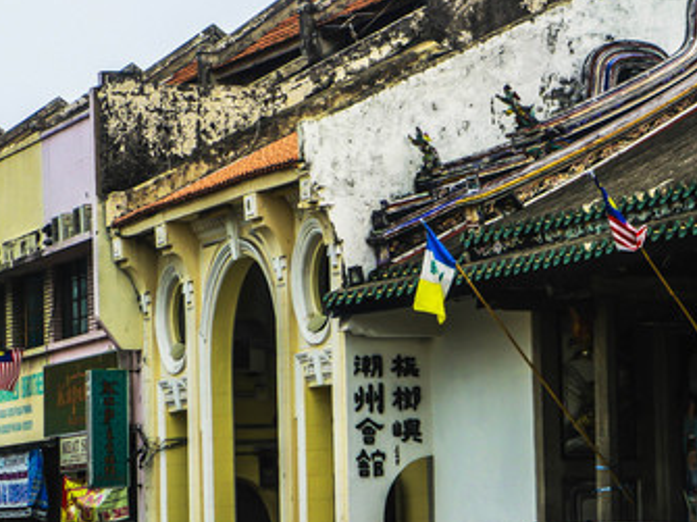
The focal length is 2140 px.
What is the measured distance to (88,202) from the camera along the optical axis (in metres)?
38.6

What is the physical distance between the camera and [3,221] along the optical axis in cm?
4279

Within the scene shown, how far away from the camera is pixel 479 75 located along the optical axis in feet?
106

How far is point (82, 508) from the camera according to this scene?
38.8 meters

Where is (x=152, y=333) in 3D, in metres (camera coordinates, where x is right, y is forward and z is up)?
(-3.42, 37.75, -1.28)

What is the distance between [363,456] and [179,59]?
17099 mm

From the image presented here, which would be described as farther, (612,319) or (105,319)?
(105,319)

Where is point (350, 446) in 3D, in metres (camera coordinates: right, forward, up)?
(0.03, 30.75, -2.66)

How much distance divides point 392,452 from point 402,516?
71.7 inches

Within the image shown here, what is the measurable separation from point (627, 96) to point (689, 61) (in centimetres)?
103

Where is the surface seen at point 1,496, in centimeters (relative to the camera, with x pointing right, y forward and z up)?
(-700, 4361, -475)

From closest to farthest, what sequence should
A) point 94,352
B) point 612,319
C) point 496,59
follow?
1. point 612,319
2. point 496,59
3. point 94,352

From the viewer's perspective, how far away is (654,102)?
2966 centimetres

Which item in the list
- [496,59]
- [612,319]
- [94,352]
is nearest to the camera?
[612,319]

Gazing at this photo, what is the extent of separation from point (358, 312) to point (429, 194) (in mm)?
2119

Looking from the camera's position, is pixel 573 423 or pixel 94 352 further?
pixel 94 352

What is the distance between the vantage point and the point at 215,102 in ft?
132

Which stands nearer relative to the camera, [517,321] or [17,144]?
[517,321]

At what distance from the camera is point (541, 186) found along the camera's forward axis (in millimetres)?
28950

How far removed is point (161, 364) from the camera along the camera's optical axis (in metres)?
37.5

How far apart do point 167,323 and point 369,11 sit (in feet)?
23.0

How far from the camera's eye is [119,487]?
126ft

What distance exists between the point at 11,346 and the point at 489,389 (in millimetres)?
16107
